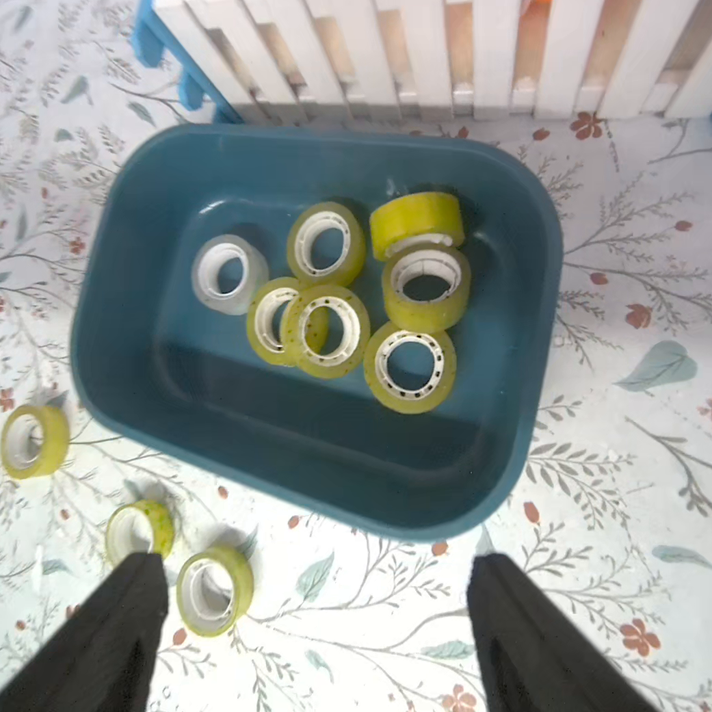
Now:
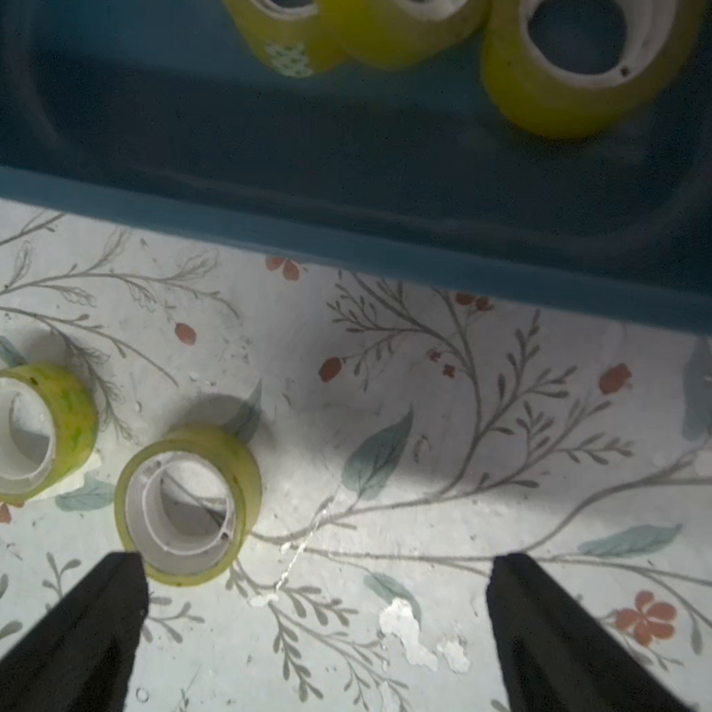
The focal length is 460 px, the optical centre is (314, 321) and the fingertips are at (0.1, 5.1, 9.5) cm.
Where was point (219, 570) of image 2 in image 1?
[224, 630]
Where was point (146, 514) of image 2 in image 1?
[191, 593]
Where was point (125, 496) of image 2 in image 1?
[182, 581]
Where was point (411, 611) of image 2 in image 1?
[329, 677]
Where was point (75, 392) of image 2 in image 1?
[165, 518]
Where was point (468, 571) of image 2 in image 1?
[360, 656]
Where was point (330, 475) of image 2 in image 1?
[289, 584]
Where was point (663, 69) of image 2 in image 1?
[438, 395]
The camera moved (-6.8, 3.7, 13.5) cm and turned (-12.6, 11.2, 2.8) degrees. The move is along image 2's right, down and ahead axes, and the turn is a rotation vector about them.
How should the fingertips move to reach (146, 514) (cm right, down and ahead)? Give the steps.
In image 1: (191, 593)
Lens distortion: small, but non-square pixels can throw off triangulation
Depth by eye ≈ 14.5 cm
Right of the camera ≈ -5.3 cm
Down from the camera ≈ 5.7 cm
Offset = (right, down, depth) − fingertips = (-5.3, 5.7, 14.5) − (0.1, 5.1, 9.5) = (-5.4, 0.6, 5.0) cm
Would the fingertips close on that exact spot? no
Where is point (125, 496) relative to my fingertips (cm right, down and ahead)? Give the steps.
In image 1: (182, 581)
Lens distortion: small, but non-square pixels can throw off triangulation
Depth by eye ≈ 14.1 cm
Right of the camera ≈ -5.8 cm
Down from the camera ≈ 5.0 cm
Offset = (right, down, depth) − fingertips = (-5.8, 5.0, 14.1) − (0.1, 5.1, 9.5) = (-5.9, -0.1, 4.6) cm
Would the fingertips close on that exact spot? no
